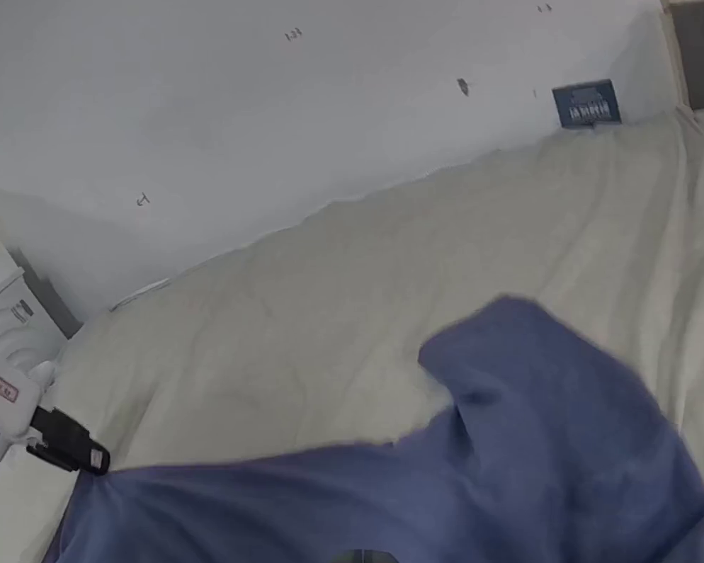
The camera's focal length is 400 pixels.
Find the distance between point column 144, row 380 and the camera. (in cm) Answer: Roughly 55.9 centimetres.
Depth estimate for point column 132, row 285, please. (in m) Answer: Maybe 1.325 metres.
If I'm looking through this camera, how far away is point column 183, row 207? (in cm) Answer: Depth: 117.8 centimetres.
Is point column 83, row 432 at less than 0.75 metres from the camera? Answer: yes
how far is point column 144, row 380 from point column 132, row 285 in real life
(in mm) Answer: I get 909 millimetres.
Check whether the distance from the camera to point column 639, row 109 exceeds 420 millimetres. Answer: yes
